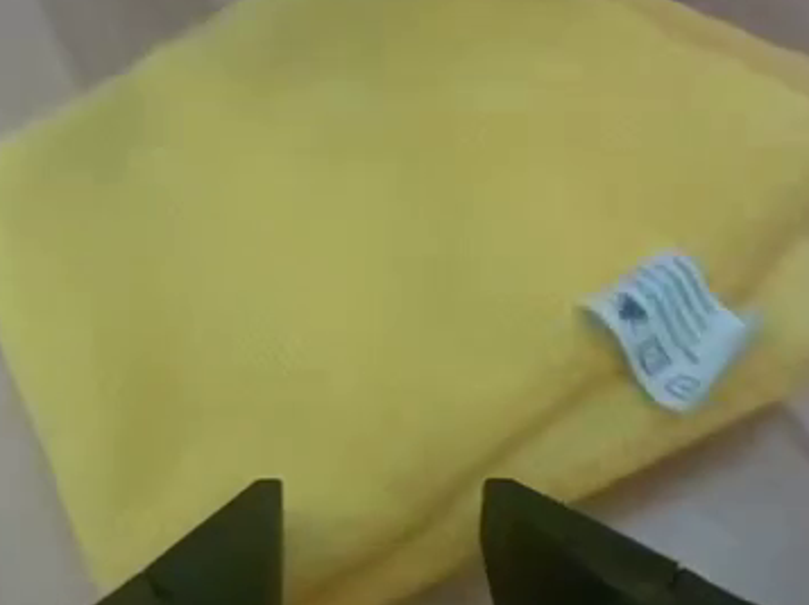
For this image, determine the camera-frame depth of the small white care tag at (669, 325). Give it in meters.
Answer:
Around 0.121 meters.
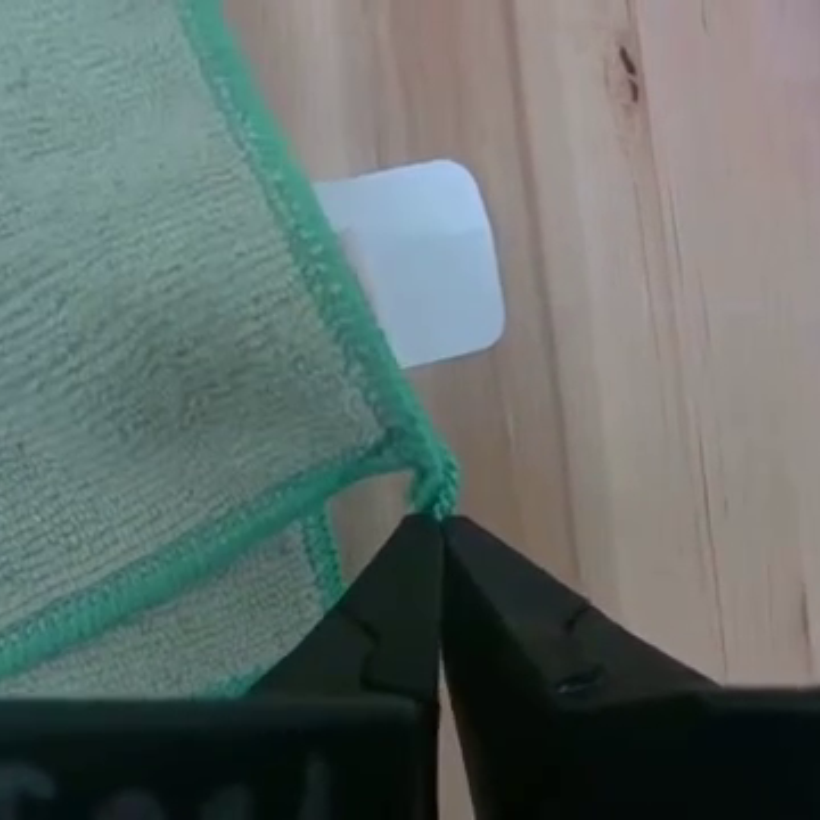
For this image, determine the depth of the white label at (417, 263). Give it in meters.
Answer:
Around 0.133 meters.
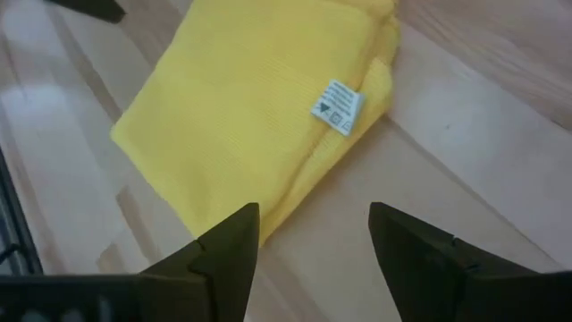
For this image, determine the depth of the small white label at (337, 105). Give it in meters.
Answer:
Around 0.144 meters.
